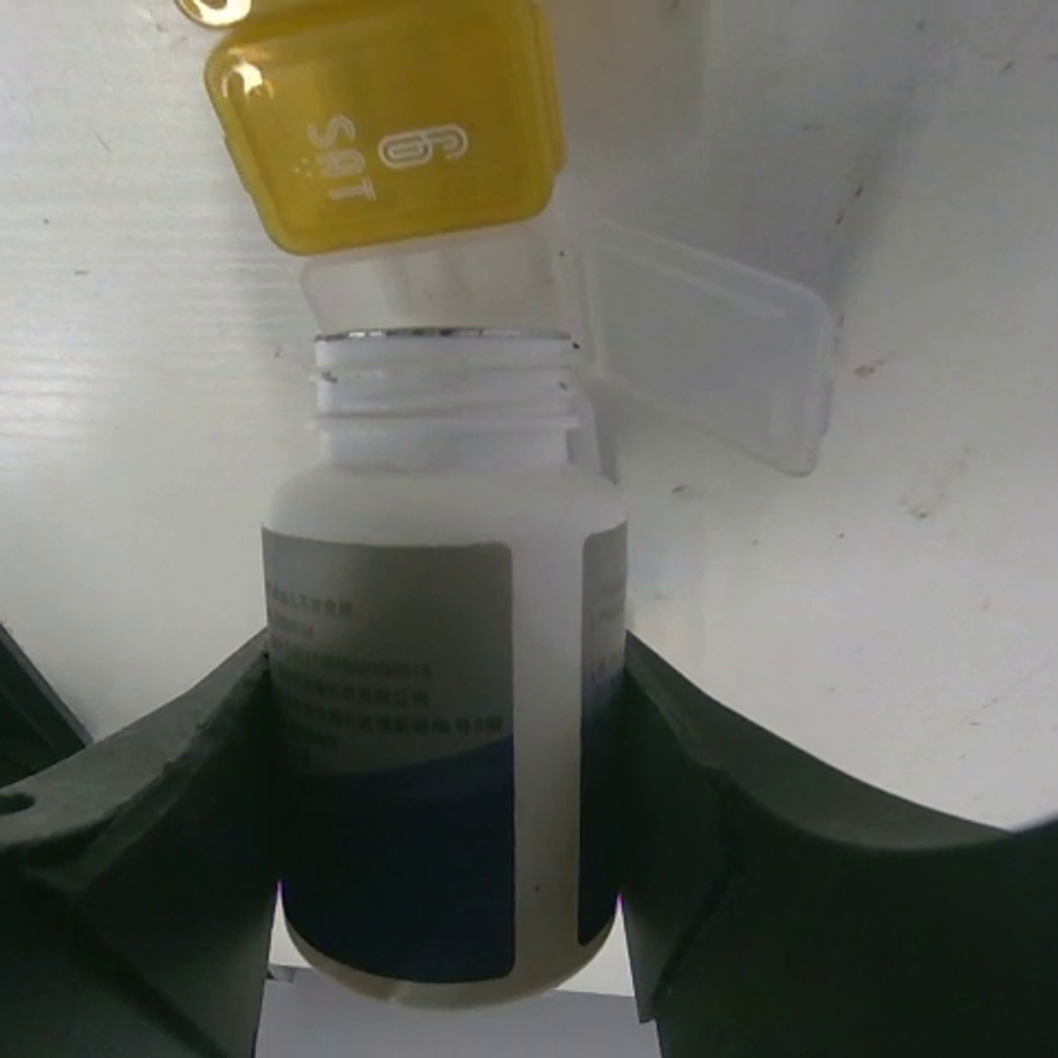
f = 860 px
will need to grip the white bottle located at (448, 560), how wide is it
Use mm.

46

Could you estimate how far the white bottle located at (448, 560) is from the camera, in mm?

98

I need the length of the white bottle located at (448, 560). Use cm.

8.3

